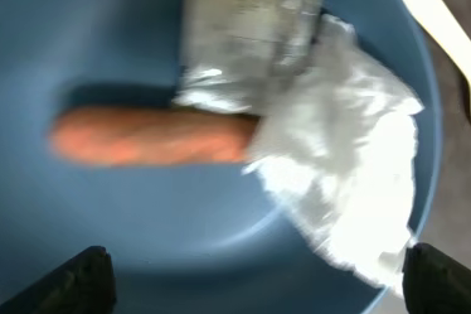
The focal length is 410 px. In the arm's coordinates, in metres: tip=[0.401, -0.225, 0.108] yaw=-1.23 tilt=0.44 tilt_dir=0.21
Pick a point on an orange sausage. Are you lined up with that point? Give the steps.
Orange sausage: pixel (102, 135)
Where the gripper would land: (238, 185)
Error right in the picture ≈ -0.059 m
Error up in the picture ≈ 0.026 m
Picture right, in the arm's axes = (cos(yaw), sin(yaw)) = (cos(-1.23), sin(-1.23)) = (0.334, -0.942)
Picture up, in the arm's axes = (-sin(yaw), cos(yaw)) = (0.942, 0.334)
Move = error right * picture right + error up * picture up = -0.059 * (0.334, -0.942) + 0.026 * (0.942, 0.334) = (0.005, 0.064) m
Target = tip + move = (0.401, -0.225) + (0.005, 0.064) = (0.406, -0.161) m
Length of the move = sqrt(0.005^2 + 0.064^2) = 0.064 m
Lined up (within 0.02 m)? 0.064 >= 0.02, so no
